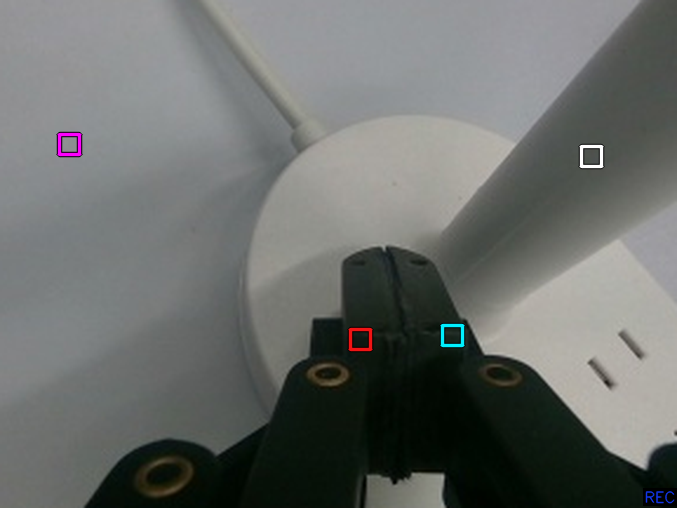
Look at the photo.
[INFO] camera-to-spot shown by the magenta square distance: 147 mm
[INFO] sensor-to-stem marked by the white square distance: 65 mm
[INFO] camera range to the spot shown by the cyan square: 75 mm
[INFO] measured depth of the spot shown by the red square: 76 mm
